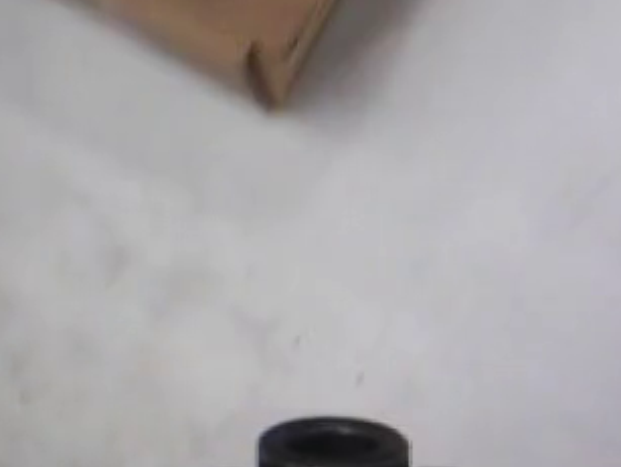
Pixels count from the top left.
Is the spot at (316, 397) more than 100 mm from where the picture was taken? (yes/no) yes
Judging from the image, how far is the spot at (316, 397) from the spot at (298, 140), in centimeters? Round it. 7 cm
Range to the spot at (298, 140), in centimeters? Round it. 26 cm
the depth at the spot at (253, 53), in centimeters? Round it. 23 cm
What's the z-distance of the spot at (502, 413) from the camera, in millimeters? 246 mm
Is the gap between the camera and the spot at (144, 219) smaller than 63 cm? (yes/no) yes
